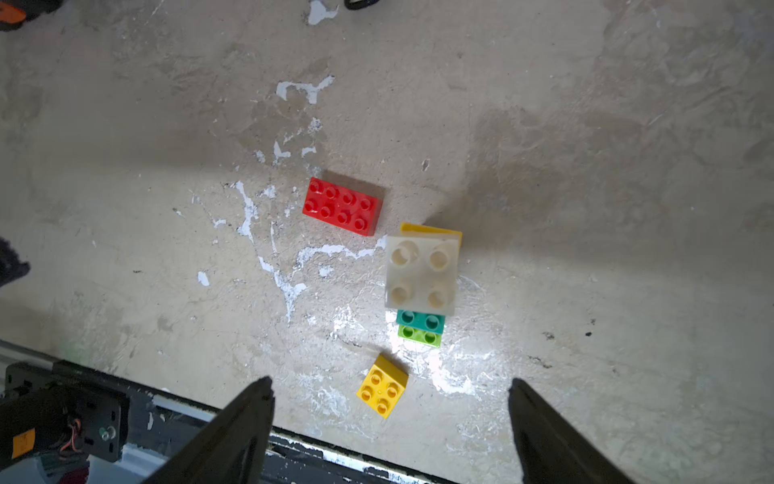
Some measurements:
1. State the lateral offset of the red lego brick @ [337, 205] with respect to the gripper tips.
43 millimetres to the left
2. What distance lies between the yellow brick @ [383, 389] and the tips of the gripper?
147 millimetres
3. depth from camera for the red lego brick @ [337, 205]
234 millimetres
